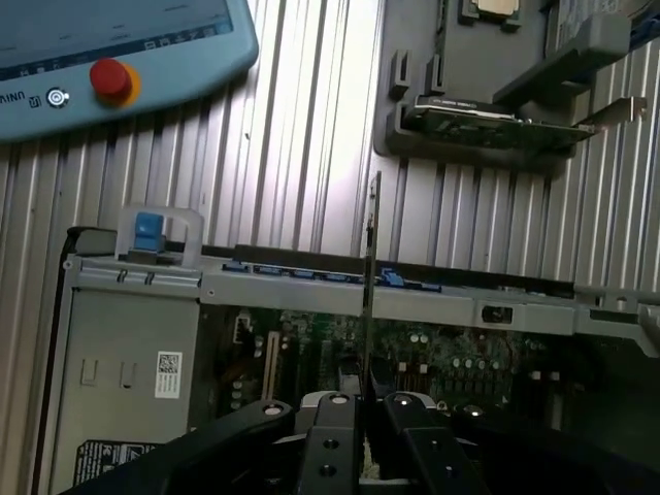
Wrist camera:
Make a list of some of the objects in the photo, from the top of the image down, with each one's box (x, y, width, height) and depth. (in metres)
1. green expansion card: [403, 96, 195, 56]; 0.342 m
2. open computer server chassis: [35, 229, 625, 265]; 0.219 m

